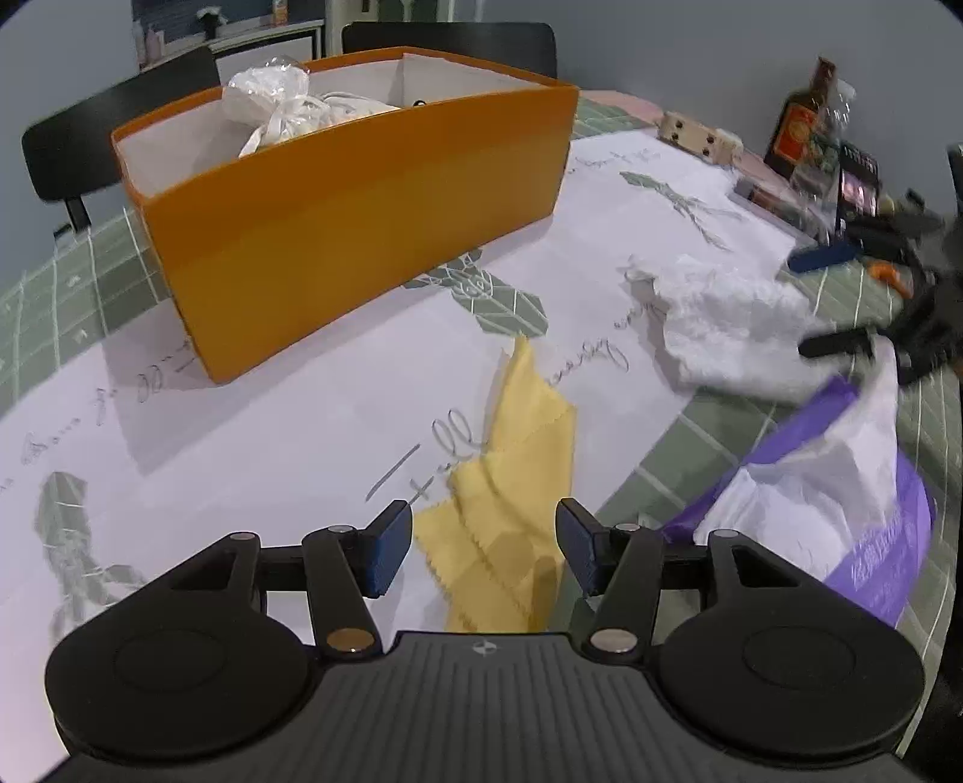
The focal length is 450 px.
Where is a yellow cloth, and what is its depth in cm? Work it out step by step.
Location: (512, 512)
Opposite edges: (448, 479), (569, 492)
Span in pixels = sqrt((569 - 448)**2 + (492 - 479)**2) = 122 px
Actual span ~ 5.4 cm
Distance = focal length * actual span / span in pixels = 450 * 5.4 / 122 = 19.9 cm
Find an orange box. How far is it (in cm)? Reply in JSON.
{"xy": [337, 205], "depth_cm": 20.0}
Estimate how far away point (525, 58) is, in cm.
64.8
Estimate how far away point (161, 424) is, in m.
0.197
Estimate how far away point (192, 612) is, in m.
0.058
